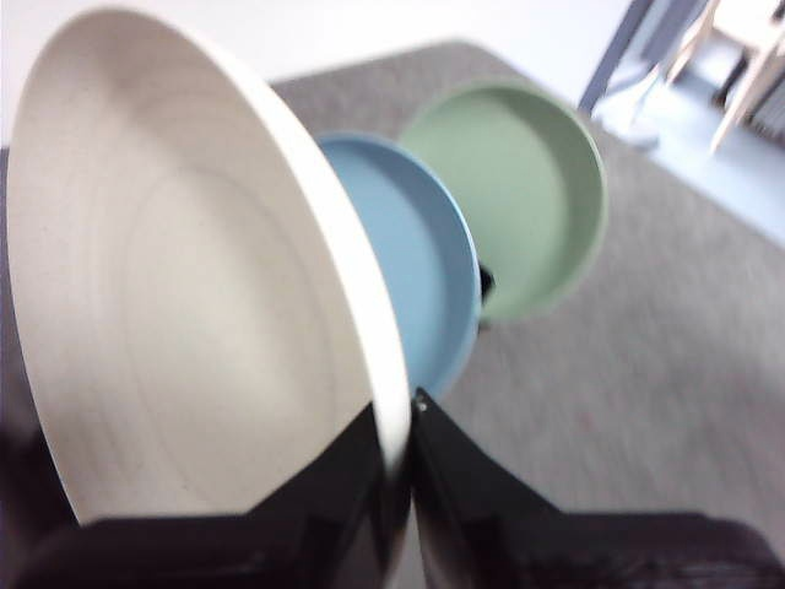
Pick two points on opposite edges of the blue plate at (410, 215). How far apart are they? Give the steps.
Physical size ≈ 15.2 cm
Opposite edges: (376, 139), (462, 368)
Size in pixels = √((462 − 376)² + (368 − 139)²) = 245 px
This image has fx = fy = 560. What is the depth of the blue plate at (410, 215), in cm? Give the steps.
Distance from the camera = focal length × physical size ÷ size in pixels = 560 × 15.2 ÷ 245 = 34.7 cm
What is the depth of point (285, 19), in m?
0.65
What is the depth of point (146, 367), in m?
0.21
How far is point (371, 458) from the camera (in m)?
0.10
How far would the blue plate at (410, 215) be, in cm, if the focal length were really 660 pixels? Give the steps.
Distance from the camera = focal length × physical size ÷ size in pixels = 660 × 15.2 ÷ 245 = 40.9 cm
